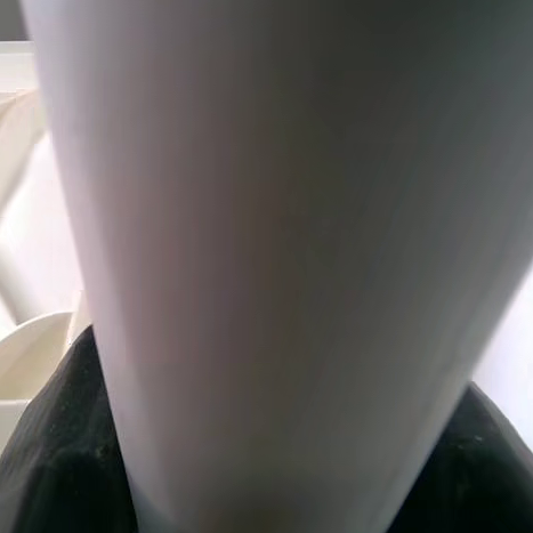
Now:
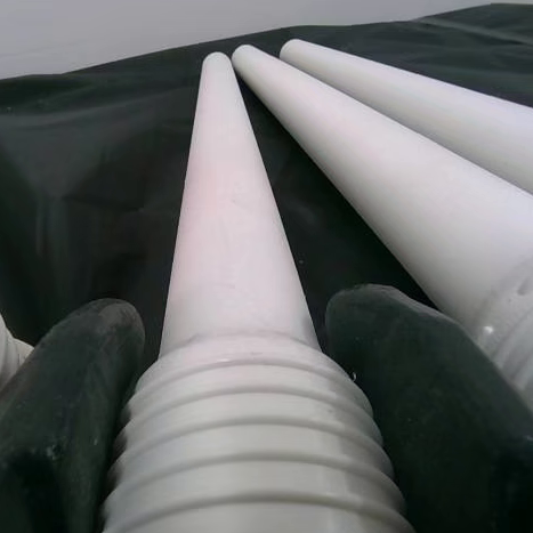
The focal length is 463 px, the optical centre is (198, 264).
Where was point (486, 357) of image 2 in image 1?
on the gripper
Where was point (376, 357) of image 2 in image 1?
on the gripper
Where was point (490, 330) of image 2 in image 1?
out of view
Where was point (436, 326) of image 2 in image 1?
on the gripper
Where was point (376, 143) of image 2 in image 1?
out of view
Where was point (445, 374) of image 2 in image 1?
on the gripper
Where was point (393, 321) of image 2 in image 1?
on the gripper
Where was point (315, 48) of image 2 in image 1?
out of view
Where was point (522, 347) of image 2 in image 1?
out of view
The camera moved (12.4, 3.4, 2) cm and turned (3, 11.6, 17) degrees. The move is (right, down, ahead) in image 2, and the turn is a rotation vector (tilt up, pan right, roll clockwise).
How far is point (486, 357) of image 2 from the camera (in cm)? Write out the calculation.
In image 1: it moves with the camera, so can't triangulate
Depth ≈ 6.5 cm
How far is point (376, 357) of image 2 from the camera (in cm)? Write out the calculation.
In image 1: it moves with the camera, so can't triangulate
Depth ≈ 7.6 cm
